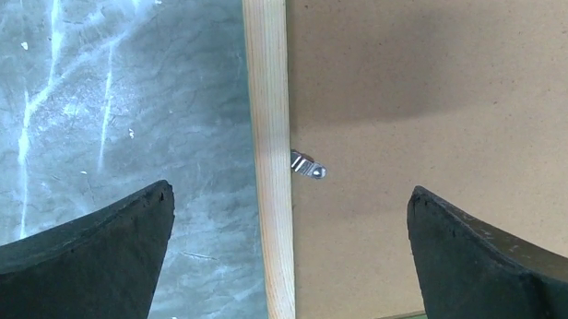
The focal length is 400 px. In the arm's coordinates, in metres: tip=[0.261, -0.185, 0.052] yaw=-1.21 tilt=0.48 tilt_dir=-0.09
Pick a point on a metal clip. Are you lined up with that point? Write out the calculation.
Metal clip: pixel (306, 167)
Spot straight below the gripper: (277, 152)
Error right in the picture ≈ 0.016 m
Error up in the picture ≈ -0.015 m
Picture right, in the arm's axes = (cos(yaw), sin(yaw)) = (cos(-1.21), sin(-1.21)) = (0.353, -0.936)
Picture up, in the arm's axes = (-sin(yaw), cos(yaw)) = (0.936, 0.353)
Move = error right × picture right + error up × picture up = 0.016 × (0.353, -0.936) + (-0.015) × (0.936, 0.353) = (-0.008, -0.020) m
New position = tip + move = (0.261, -0.185) + (-0.008, -0.020) = (0.253, -0.205) m
Distance to move = √((-0.008)² + (-0.020)²) = 0.022 m
Lined up (within 0.02 m)? 0.022 ≥ 0.02, so no
